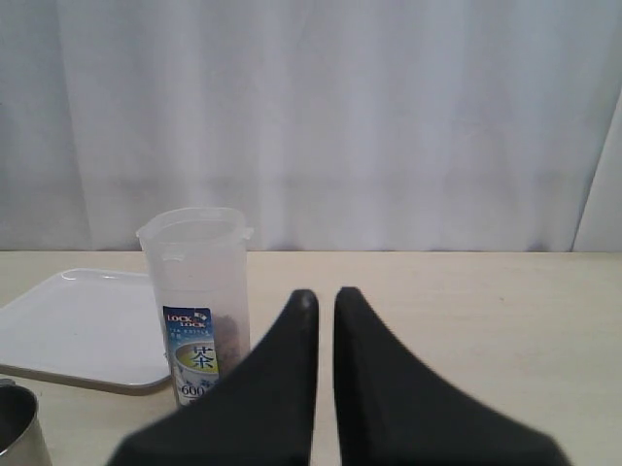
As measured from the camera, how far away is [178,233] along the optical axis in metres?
0.375

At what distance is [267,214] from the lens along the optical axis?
0.729 metres

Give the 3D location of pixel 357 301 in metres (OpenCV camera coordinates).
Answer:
(0.010, 0.020, 0.107)

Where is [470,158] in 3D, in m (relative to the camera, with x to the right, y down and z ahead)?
(0.225, -0.077, 0.676)

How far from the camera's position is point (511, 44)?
0.610m

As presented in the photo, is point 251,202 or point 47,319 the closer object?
point 47,319

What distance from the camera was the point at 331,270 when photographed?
27.08 inches

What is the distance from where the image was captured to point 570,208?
2.296 ft

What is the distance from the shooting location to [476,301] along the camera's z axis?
1.958 feet

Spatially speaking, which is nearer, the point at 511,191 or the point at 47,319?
the point at 47,319

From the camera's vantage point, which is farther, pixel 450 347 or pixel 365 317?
pixel 450 347

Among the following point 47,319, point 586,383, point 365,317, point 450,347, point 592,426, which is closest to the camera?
point 365,317

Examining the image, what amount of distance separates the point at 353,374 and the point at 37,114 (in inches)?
28.95

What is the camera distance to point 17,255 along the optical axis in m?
0.764

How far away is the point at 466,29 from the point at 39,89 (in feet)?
1.881

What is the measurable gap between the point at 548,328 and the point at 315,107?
0.395m

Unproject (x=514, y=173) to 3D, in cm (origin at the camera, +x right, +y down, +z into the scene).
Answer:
(28.8, -5.7, 68.2)

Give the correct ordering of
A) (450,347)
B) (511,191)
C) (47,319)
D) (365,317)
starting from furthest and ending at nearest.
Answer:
(511,191) → (47,319) → (450,347) → (365,317)

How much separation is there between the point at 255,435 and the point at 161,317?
350mm

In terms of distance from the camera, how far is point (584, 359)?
1.594 ft

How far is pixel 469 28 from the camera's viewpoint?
1.985 ft

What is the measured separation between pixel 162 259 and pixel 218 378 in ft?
0.377

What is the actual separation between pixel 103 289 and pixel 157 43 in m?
0.334
